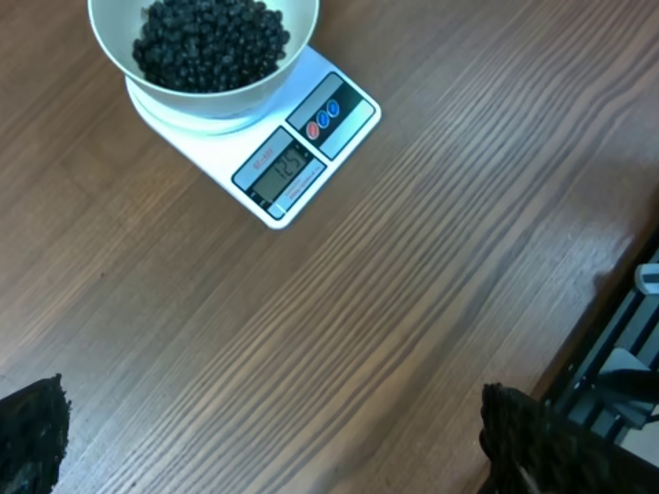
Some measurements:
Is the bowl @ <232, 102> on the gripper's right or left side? left
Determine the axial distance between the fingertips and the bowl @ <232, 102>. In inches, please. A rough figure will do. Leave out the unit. 10
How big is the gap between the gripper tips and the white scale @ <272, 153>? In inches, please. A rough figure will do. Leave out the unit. 12
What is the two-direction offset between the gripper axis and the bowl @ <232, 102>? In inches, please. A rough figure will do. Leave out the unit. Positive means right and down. (-1, -1)
